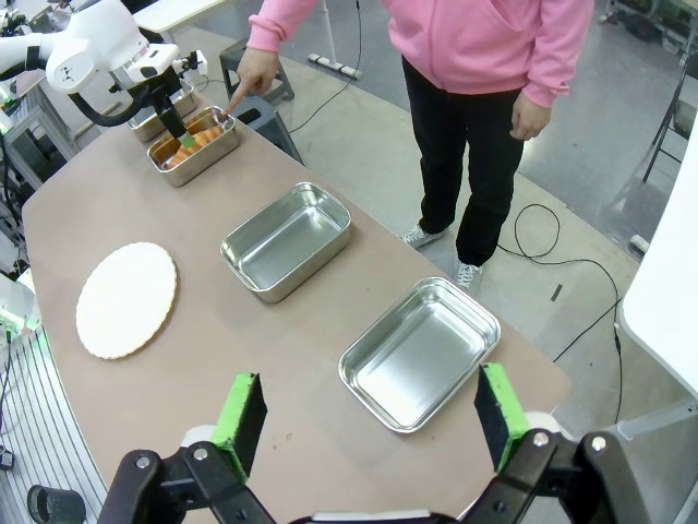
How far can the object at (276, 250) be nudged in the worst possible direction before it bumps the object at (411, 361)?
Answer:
125mm
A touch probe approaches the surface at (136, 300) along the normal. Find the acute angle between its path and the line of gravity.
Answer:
1 deg
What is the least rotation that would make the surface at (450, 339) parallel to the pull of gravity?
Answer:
89 deg
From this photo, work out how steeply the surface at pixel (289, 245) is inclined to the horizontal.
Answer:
1 deg
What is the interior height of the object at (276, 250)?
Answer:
50mm
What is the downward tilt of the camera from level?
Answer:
57 deg
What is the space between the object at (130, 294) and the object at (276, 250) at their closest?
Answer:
98mm
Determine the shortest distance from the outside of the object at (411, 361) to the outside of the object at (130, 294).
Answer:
297mm
